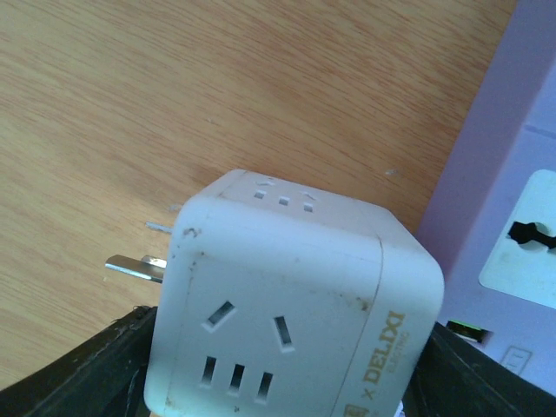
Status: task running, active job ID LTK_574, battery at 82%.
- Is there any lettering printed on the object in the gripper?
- Yes, there is.
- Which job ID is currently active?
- The active job ID is LTK_574.
- Of the two, the spot at pixel x=30, y=227 and the plug seen at x=287, y=314, which is closest to the camera? Tell me briefly.
- The plug seen at x=287, y=314 is nearer.
- Depth to the point seen at x=495, y=200, please. [centimeters] Tell me briefly.
- About 8.6 centimeters.
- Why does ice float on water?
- Ice floats because it is less dense than liquid water.
- I want to know how far the table seen at x=175, y=104 is from the camera. [centimeters] Tell me briefly.
- That's 11.7 centimeters.
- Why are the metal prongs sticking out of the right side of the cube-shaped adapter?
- The metal prongs actually stick out of the left side of the adapter, not the right.
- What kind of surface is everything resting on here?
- Everything is on a light brown surface with a wood grain.
